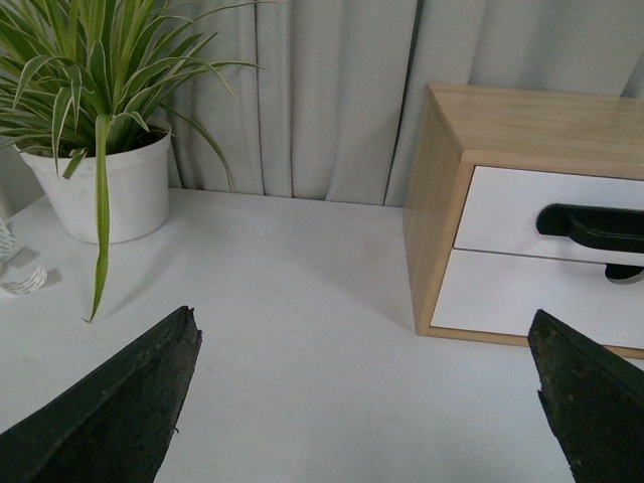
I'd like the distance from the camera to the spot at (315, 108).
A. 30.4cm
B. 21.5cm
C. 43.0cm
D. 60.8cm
D
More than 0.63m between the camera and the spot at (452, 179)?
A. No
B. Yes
A
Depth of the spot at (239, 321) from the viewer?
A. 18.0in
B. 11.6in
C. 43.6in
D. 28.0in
A
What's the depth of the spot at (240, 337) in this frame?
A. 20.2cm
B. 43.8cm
B
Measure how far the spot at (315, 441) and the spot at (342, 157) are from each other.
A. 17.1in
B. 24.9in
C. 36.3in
A
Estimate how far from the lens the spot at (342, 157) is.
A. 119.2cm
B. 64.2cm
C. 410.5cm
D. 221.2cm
B
